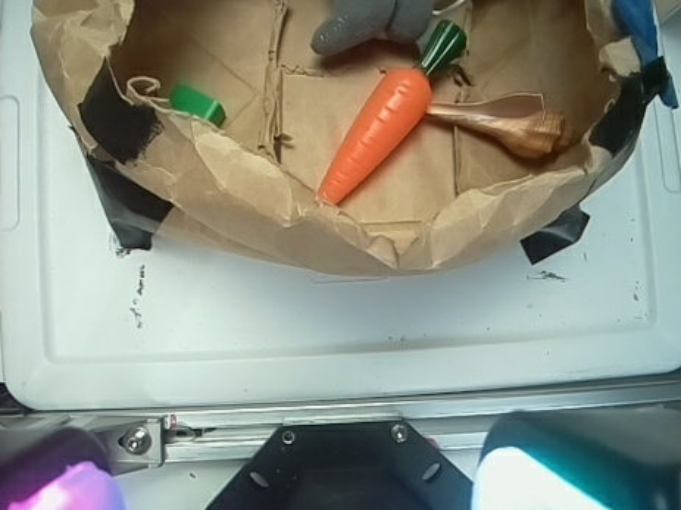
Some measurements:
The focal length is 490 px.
In this picture, how far from the camera is the white counter @ (321, 325) in meters? 0.28 m.
Estimate the true distance between the white counter @ (321, 325) and pixel (5, 368). [meters] 0.19 m.
What's the length of the vector from pixel (646, 159) to pixel (361, 303) in meters? 0.20 m.
